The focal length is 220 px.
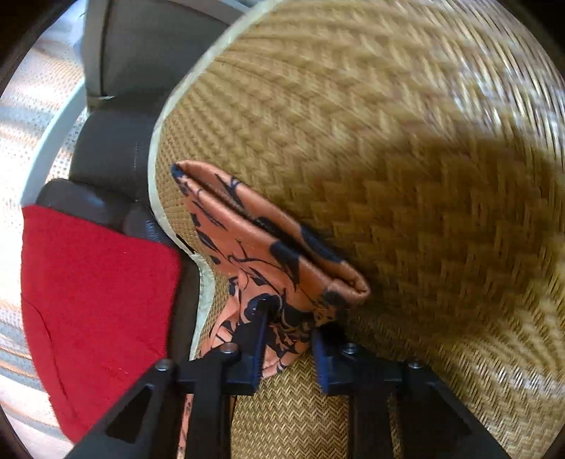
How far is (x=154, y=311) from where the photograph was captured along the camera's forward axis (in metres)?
0.30

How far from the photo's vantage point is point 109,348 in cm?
28.4

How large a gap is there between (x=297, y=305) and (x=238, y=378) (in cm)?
4.5

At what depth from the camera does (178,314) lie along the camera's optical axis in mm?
314

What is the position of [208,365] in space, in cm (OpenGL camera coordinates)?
(-2.8, -4.4, -6.8)

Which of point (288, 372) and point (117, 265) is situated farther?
point (117, 265)

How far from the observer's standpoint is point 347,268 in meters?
0.07

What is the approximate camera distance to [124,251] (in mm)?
297

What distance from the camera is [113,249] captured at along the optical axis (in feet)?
0.96

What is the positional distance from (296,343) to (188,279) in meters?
0.26

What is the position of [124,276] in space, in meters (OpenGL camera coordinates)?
(-0.271, -0.052, -0.295)

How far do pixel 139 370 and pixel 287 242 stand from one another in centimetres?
40.9

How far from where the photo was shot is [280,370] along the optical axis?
121mm

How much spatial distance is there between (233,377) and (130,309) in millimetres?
338

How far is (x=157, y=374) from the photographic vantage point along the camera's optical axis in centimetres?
6.2

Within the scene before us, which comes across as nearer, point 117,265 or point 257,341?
point 257,341

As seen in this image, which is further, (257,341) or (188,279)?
(188,279)

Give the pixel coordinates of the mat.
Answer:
(424,212)
